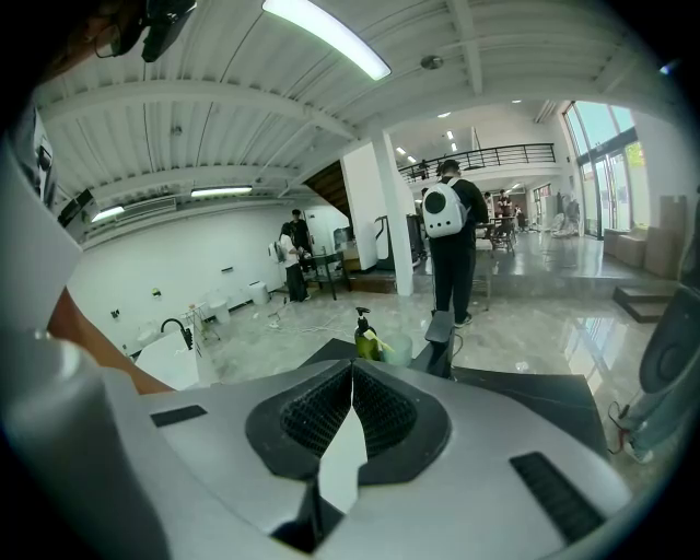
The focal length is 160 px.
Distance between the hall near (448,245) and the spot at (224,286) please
4.66 m
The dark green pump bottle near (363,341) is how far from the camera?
0.42 m
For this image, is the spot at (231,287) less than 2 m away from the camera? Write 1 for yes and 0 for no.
0
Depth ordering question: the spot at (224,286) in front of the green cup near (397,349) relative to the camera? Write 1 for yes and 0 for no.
0
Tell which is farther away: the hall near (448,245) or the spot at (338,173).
the spot at (338,173)
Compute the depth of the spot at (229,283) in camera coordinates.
3.66 m
